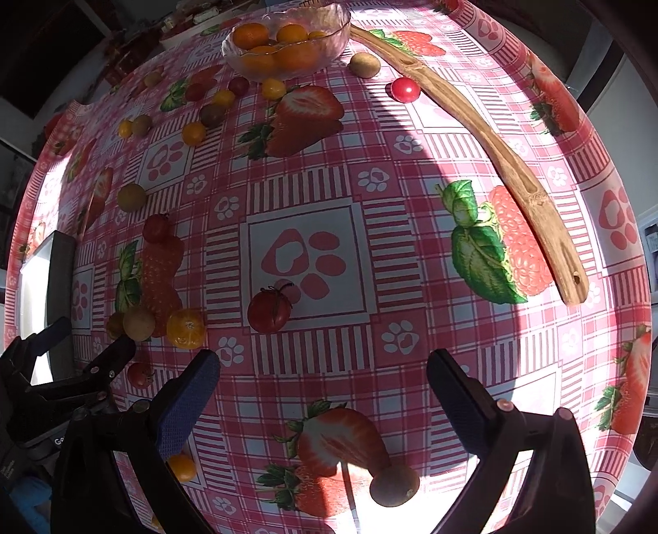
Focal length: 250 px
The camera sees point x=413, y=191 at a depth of 14.5 cm.
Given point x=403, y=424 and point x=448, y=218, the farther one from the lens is point x=448, y=218.
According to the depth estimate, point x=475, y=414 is 6.2 cm from the camera.
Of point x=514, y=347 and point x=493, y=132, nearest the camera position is point x=514, y=347.
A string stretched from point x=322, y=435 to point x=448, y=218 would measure 14.5 cm.
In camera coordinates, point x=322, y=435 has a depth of 11.9 cm.
